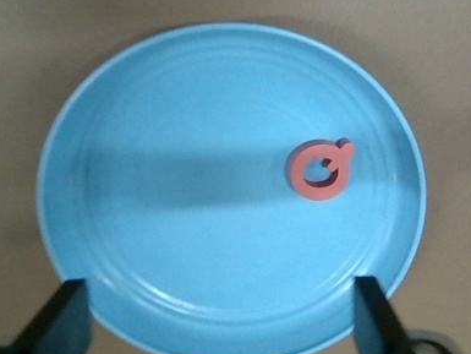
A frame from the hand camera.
Determine the axial distance between the fingertips and the blue plate near (x=178, y=184). Give it in cm.
9.5 cm.
Tell me how to nudge the arm so it's aiming right at the blue plate near (x=178, y=184). Give it in cm.
Left 2.9 cm; up 1.1 cm.
